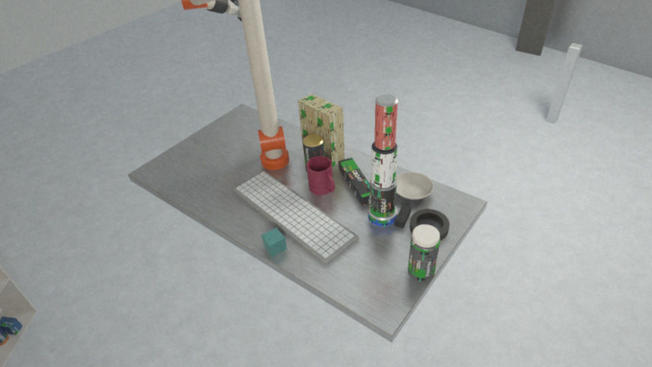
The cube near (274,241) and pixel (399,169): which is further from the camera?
Between the cube near (274,241) and pixel (399,169), the one lying at greater depth is pixel (399,169).
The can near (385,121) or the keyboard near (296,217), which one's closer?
Of the two, the keyboard near (296,217) and the can near (385,121), the one nearest the camera is the can.
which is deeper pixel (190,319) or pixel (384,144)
Between pixel (190,319) and pixel (384,144), the more distant from the lens is pixel (190,319).
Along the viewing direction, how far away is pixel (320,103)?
Measured from the camera, pixel (320,103) is 1.45 meters away.
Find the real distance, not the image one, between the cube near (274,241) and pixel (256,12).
A straight line from the cube near (274,241) to pixel (256,12) would be 0.63 meters long.
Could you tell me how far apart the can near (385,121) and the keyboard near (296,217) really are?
The estimated distance from the keyboard near (296,217) to the can near (385,121) is 0.42 meters.
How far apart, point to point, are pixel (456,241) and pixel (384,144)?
The vector from pixel (456,241) to pixel (384,144) has a length of 0.36 meters.
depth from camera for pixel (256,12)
Looking through the camera, pixel (256,12) is about 1.25 meters away.
